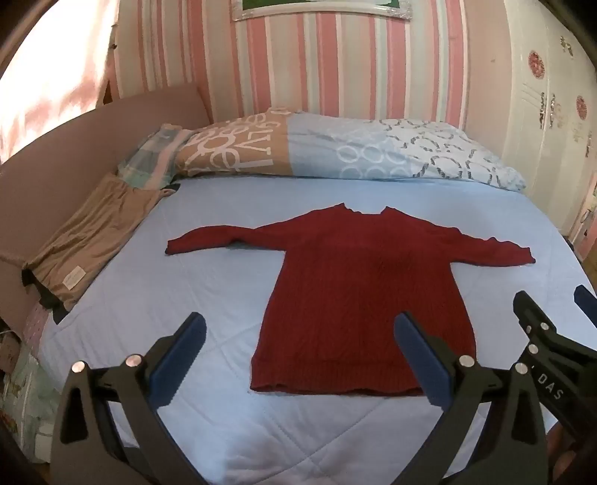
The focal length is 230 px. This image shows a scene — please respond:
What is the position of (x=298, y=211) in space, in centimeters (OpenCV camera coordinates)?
(0.0, -10.5, 72.1)

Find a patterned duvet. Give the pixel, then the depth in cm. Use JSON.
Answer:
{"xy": [335, 152], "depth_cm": 86.0}

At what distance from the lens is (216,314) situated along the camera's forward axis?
43.0 centimetres

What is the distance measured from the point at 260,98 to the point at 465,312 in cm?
188.8

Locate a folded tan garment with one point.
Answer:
[88,239]

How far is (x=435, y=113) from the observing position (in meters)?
1.41

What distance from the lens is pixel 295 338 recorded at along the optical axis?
372 millimetres

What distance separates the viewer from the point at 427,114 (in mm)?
1436

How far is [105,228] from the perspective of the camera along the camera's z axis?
2.077 ft

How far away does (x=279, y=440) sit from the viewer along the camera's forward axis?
250mm

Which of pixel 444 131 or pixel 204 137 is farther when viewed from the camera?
pixel 444 131

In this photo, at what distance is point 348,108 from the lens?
1.54 metres

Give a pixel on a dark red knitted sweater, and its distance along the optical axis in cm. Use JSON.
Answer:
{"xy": [358, 284], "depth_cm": 46.7}

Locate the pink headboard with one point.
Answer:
[48,163]

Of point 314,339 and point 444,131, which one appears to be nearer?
point 314,339

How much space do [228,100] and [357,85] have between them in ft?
3.43

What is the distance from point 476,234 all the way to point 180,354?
807mm

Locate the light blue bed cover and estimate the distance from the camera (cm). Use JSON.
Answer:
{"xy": [186, 284], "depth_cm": 49.6}

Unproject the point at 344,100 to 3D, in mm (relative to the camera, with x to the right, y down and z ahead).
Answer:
(351, -1119, 1498)

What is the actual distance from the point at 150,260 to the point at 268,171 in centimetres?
58.9

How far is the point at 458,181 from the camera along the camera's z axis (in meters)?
0.82

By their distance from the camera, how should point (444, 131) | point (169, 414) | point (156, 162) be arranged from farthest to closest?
point (444, 131) → point (156, 162) → point (169, 414)
